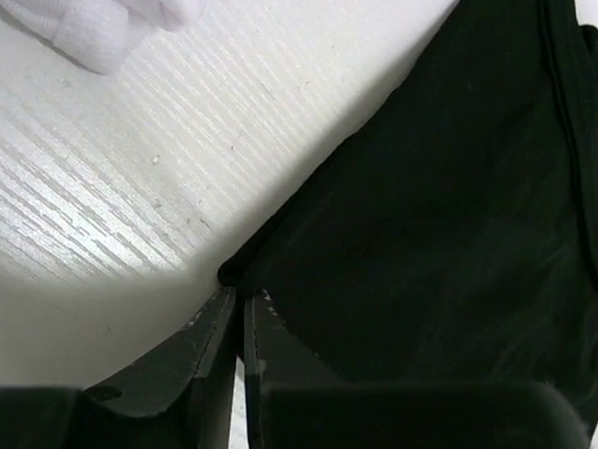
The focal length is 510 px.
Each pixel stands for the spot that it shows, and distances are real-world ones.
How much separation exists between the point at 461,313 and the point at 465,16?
0.136m

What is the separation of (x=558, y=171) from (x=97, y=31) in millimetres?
288

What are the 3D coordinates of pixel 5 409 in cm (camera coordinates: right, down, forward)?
(-1.9, 1.2, 3.0)

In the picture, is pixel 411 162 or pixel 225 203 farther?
pixel 411 162

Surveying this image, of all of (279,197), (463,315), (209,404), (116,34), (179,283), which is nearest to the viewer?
(209,404)

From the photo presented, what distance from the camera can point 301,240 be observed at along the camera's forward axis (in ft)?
0.557

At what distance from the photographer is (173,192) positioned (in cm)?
13.6

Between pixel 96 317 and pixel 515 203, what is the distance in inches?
9.14

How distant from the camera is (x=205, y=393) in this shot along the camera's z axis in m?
0.083

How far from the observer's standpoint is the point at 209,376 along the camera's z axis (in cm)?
9.0

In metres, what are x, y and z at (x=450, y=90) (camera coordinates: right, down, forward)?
(0.066, -0.059, 0.230)

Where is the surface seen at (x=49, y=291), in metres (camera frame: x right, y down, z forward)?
(-0.059, 0.016, 0.114)

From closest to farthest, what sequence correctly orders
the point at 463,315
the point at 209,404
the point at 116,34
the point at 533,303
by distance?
the point at 209,404, the point at 116,34, the point at 463,315, the point at 533,303

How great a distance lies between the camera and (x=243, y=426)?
0.162 metres

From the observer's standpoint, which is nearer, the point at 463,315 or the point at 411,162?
the point at 411,162

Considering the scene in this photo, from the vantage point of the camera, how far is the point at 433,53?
220 mm

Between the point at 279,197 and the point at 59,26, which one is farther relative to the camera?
the point at 279,197

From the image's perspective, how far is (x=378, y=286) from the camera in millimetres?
198

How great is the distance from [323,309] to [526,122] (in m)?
0.175

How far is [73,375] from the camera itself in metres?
0.119

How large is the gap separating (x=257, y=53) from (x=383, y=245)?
0.290 ft

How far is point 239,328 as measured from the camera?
137mm

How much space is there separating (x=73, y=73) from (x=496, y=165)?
0.692 feet
